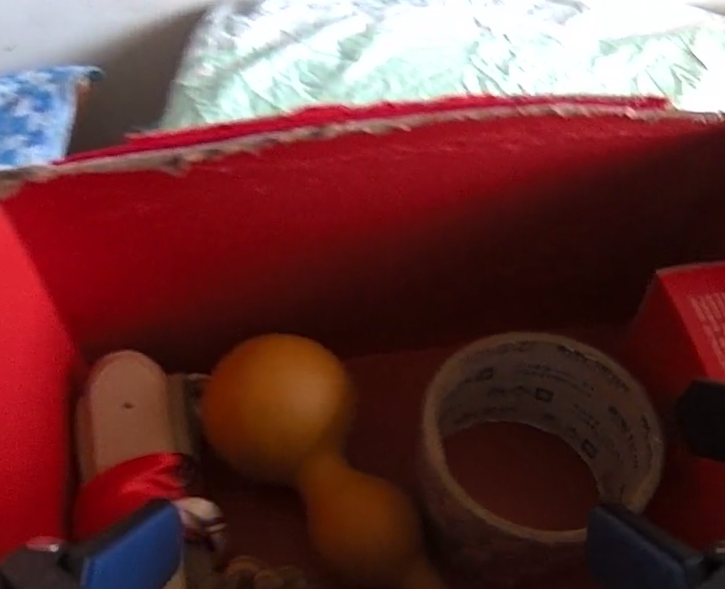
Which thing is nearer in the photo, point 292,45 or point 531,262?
point 531,262

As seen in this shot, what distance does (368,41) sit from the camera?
488mm

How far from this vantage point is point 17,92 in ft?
1.57

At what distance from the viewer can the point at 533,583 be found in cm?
21.8

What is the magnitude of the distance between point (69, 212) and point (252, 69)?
0.29 metres

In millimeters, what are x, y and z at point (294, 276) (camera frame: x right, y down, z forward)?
(-25, -7, 250)

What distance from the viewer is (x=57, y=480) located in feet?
0.70

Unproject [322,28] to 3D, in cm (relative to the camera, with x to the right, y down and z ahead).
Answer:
(-3.3, -21.3, 50.1)

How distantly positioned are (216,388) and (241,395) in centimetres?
1.1

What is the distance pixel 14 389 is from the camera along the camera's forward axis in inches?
7.43

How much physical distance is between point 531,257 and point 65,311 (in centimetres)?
18.6

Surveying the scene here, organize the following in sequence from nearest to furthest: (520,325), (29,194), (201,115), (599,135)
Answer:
(29,194) < (599,135) < (520,325) < (201,115)

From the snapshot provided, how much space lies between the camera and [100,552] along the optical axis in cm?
10.2

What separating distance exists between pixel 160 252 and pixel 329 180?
0.07 metres

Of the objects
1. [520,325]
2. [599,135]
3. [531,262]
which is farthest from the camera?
[520,325]

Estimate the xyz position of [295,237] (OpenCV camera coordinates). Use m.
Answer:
(-0.024, -0.020, 0.234)

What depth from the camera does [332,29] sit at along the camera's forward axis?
0.50m

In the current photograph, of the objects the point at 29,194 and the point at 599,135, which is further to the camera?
the point at 599,135

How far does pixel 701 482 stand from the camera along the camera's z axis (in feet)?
0.65

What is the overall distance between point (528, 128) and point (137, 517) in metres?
0.17

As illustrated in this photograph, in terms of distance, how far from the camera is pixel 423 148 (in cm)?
21.3

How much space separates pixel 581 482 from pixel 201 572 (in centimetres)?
15.5

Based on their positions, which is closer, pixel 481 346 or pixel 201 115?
pixel 481 346
